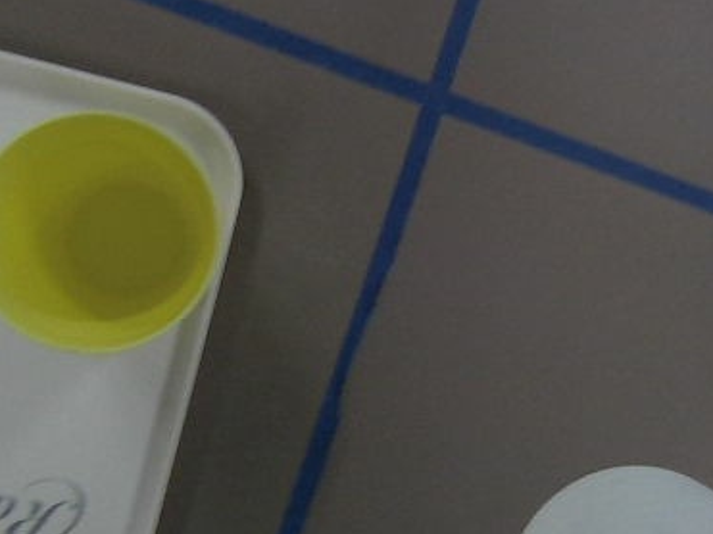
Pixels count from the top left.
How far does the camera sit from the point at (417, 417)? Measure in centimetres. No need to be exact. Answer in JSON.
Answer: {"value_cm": 39}
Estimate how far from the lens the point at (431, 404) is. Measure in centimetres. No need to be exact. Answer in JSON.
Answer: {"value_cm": 40}
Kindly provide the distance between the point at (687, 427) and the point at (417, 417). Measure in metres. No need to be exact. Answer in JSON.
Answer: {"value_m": 0.13}
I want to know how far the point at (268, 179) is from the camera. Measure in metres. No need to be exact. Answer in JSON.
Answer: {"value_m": 0.39}
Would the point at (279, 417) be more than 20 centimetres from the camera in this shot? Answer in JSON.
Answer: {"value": true}
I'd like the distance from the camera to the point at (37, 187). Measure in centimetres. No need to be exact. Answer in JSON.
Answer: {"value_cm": 34}
